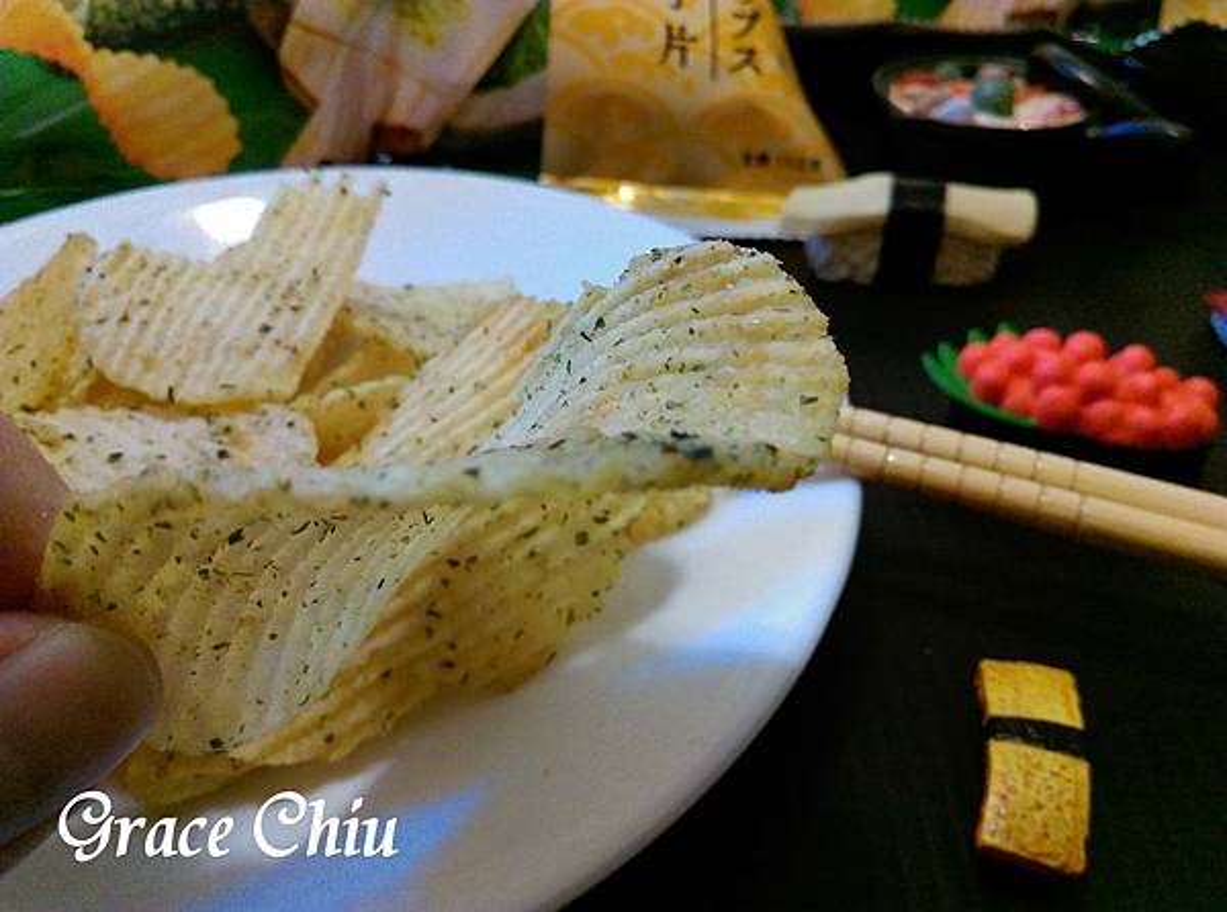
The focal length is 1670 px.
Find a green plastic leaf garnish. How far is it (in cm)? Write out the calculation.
Location: (958, 381)
Opposite edges: (937, 348), (1033, 426)
Span in pixels = √((1033 − 937)² + (426 − 348)²) = 124 px
True span ≈ 1.9 cm
Depth = focal length × true span / span in pixels = 1670 × 1.9 / 124 = 25.6 cm
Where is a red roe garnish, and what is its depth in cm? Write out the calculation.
Location: (1093, 389)
Opposite edges: (958, 358), (1219, 422)
Span in pixels = √((1219 − 958)² + (422 − 358)²) = 269 px
True span ≈ 4.0 cm
Depth = focal length × true span / span in pixels = 1670 × 4.0 / 269 = 24.8 cm
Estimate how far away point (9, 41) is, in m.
0.308
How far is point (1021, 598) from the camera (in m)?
0.221
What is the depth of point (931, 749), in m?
0.199
